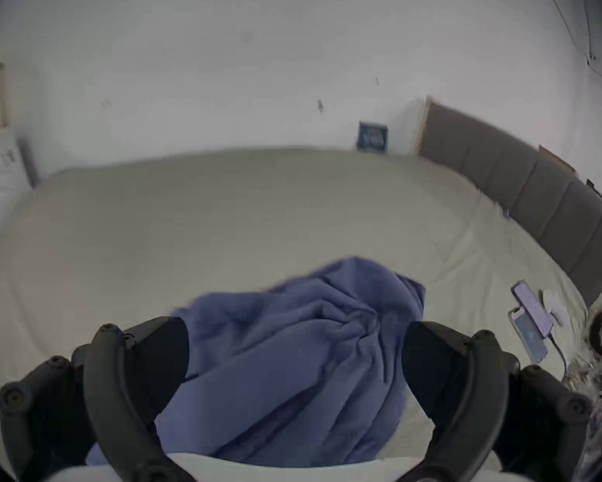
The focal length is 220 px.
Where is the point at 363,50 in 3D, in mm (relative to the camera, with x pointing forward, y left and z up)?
(707, -286, 841)

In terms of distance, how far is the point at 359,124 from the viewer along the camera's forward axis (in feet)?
3.12

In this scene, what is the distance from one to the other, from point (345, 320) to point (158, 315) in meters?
0.27

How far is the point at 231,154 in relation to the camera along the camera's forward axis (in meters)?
0.78

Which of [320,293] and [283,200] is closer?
[320,293]

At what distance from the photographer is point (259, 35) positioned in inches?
23.13

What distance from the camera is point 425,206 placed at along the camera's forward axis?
0.59 meters

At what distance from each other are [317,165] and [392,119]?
59.8 cm

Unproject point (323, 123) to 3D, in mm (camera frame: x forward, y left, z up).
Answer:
(910, -107, 540)

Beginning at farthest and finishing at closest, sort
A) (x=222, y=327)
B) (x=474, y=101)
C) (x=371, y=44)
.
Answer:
(x=474, y=101) > (x=371, y=44) > (x=222, y=327)

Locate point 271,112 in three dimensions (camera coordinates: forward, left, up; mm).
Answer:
(821, 125, 544)

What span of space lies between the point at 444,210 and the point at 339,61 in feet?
2.47

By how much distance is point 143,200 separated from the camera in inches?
19.40

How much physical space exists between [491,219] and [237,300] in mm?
774

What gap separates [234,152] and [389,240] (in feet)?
2.21

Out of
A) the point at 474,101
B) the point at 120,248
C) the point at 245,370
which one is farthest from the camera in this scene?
the point at 474,101

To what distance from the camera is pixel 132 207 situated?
46.0 centimetres

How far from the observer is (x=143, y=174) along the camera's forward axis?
24.09 inches

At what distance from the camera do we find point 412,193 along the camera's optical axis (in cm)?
64.4

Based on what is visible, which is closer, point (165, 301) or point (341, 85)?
point (165, 301)

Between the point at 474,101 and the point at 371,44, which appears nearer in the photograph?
the point at 371,44

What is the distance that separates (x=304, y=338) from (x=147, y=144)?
98.8 cm

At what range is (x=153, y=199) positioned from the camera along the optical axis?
499mm
